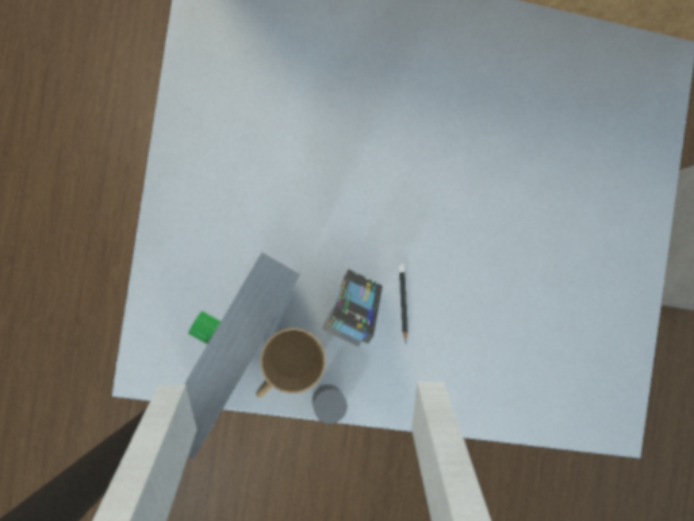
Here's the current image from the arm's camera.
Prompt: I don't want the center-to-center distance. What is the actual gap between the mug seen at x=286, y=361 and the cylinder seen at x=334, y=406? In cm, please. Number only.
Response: 2.2

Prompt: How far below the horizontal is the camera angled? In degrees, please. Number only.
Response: 80

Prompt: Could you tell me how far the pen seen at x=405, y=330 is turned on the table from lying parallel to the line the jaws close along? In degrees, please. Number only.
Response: 88

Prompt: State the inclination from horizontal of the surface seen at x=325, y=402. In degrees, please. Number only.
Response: 1

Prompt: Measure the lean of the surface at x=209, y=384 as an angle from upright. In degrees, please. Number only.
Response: 90

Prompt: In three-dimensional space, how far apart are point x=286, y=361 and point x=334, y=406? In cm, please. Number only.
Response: 9.8

